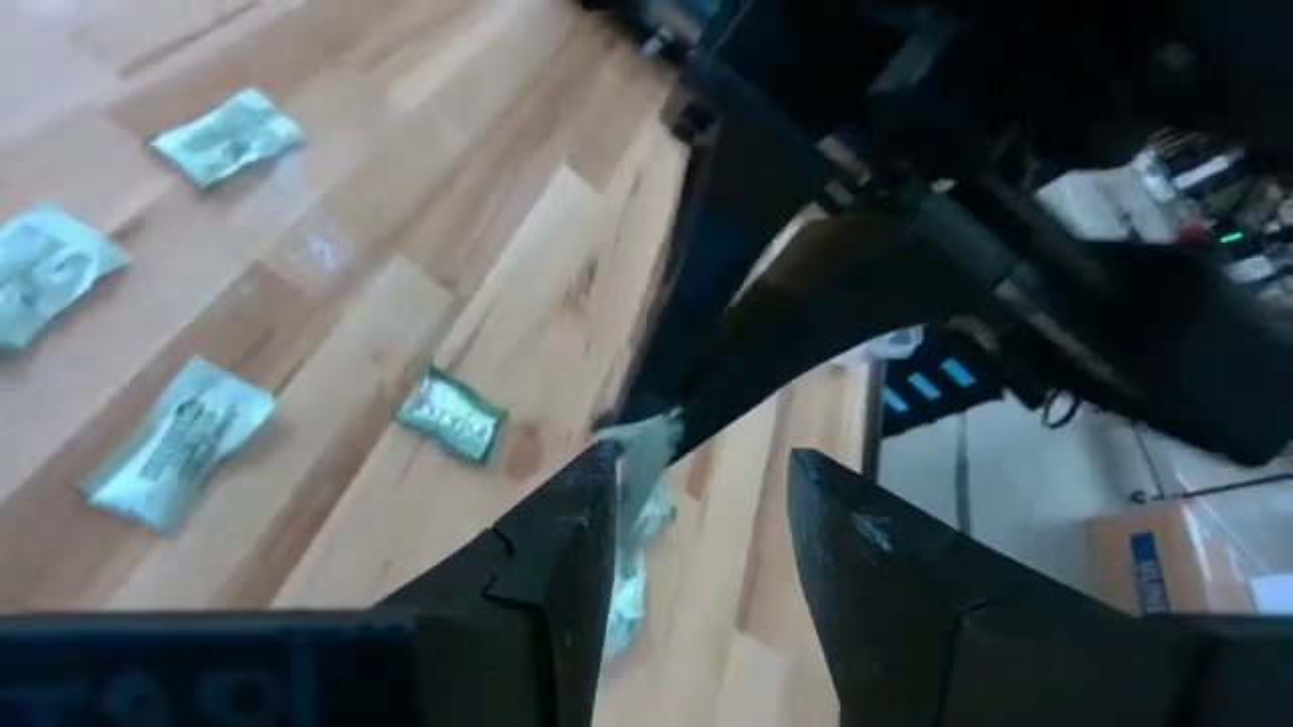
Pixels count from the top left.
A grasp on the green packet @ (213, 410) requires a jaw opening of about three centimetres.
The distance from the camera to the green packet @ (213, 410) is twenty-five centimetres.
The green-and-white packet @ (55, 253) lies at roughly twenty-four centimetres from the camera.
